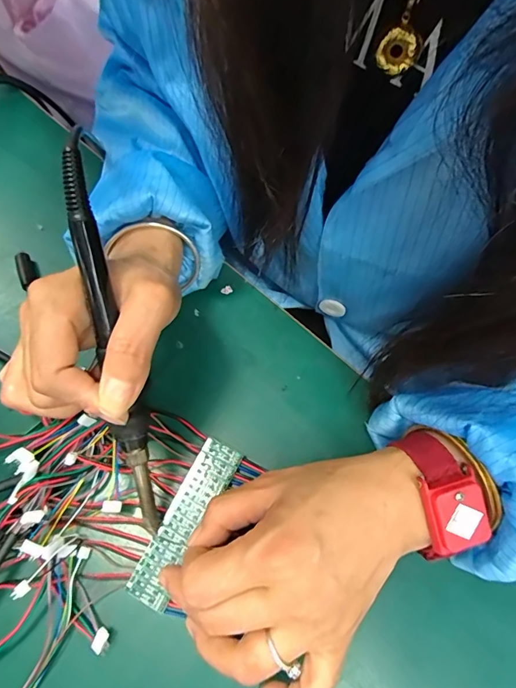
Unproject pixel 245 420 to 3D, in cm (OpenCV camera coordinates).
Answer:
(-0.8, 5.2, 29.3)

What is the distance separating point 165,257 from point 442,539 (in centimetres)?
21.7

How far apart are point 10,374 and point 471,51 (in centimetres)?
24.8

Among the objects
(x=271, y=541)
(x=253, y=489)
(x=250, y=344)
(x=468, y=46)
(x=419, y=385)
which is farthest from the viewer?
(x=250, y=344)

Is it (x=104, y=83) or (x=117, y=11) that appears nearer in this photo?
(x=117, y=11)

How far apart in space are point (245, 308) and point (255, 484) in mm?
134

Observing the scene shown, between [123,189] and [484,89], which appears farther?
[123,189]

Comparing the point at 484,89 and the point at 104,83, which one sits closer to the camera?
the point at 484,89

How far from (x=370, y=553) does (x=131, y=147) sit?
29.2cm

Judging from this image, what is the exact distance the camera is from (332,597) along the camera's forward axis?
0.196 metres

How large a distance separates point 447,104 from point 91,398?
19.6cm

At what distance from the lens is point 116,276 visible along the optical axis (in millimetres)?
222

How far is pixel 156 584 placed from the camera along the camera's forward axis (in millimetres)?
246

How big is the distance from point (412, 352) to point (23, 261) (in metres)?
0.300

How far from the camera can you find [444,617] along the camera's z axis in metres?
0.239

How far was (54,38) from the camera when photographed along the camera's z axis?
16.34 inches

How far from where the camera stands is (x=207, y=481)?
0.266 m

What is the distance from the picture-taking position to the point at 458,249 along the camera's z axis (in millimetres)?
213

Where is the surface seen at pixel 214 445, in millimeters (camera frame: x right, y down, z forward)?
(-28, 64, 274)

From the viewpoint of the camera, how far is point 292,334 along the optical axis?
30.4cm

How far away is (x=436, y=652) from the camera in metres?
0.233

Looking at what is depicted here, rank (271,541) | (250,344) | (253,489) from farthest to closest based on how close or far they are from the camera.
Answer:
(250,344)
(253,489)
(271,541)

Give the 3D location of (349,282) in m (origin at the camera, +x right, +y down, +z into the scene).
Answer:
(0.058, -0.039, 0.270)
